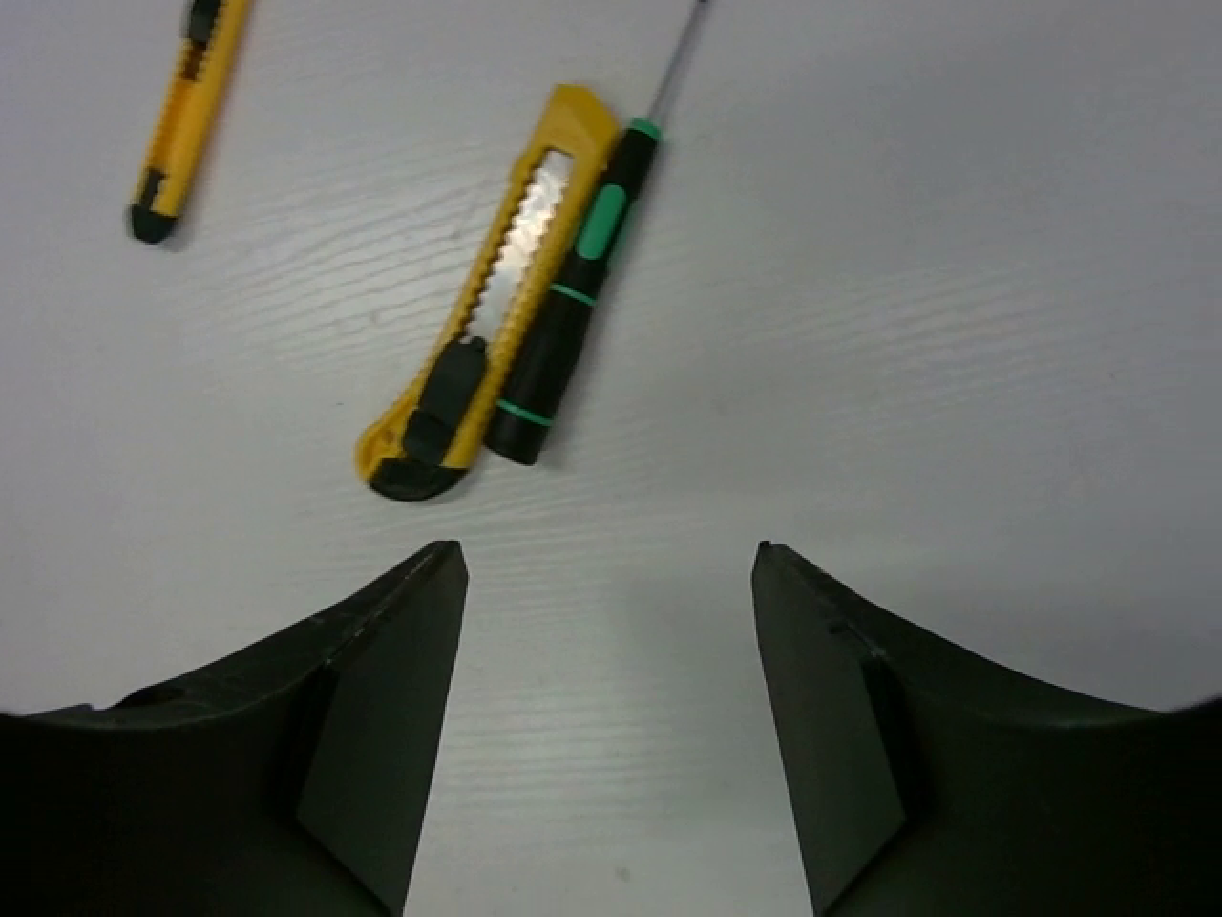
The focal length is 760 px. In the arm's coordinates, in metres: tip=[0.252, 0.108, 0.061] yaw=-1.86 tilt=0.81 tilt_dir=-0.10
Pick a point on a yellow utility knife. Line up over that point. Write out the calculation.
Yellow utility knife: pixel (422, 447)
Where the gripper would land: (651, 515)
Offset right in the image ≈ -0.063 m
Offset up in the image ≈ 0.020 m
Image right, in the arm's axes = (cos(yaw), sin(yaw)) = (cos(-1.86), sin(-1.86)) = (-0.285, -0.958)
Image up, in the arm's axes = (-sin(yaw), cos(yaw)) = (0.958, -0.285)
Move = offset right × image right + offset up × image up = -0.063 × (-0.285, -0.958) + 0.020 × (0.958, -0.285) = (0.037, 0.055) m
Goal = tip + move = (0.252, 0.108) + (0.037, 0.055) = (0.289, 0.163) m
Length of the move = √(0.037² + 0.055²) = 0.066 m
Lined up to begin with (within 0.02 m)? 0.066 ≥ 0.02, so no
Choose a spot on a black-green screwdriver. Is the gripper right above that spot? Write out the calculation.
Black-green screwdriver: pixel (545, 363)
Where the gripper would land: (651, 515)
Offset right in the image ≈ -0.026 m
Offset up in the image ≈ 0.042 m
Image right, in the arm's axes = (cos(yaw), sin(yaw)) = (cos(-1.86), sin(-1.86)) = (-0.285, -0.958)
Image up, in the arm's axes = (-sin(yaw), cos(yaw)) = (0.958, -0.285)
Move = offset right × image right + offset up × image up = -0.026 × (-0.285, -0.958) + 0.042 × (0.958, -0.285) = (0.048, 0.013) m
Goal = tip + move = (0.252, 0.108) + (0.048, 0.013) = (0.300, 0.121) m
Length of the move = √(0.048² + 0.013²) = 0.050 m
Lined up (within 0.02 m)? 0.050 ≥ 0.02, so no
